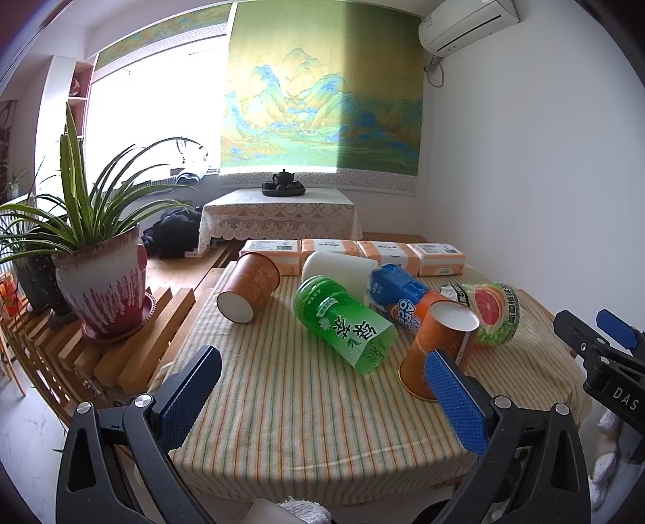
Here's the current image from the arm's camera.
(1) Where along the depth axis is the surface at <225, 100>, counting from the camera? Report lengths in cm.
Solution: Looks like 137.9 cm.
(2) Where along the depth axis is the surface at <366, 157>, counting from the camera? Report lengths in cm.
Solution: Looks like 165.6 cm.
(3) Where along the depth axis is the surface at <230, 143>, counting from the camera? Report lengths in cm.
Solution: Looks like 153.7 cm.
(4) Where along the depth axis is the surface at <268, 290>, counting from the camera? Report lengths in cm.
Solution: Looks like 34.0 cm.
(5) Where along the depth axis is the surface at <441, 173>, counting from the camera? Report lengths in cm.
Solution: Looks like 152.9 cm.
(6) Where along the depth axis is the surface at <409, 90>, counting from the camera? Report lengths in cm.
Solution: Looks like 141.5 cm.
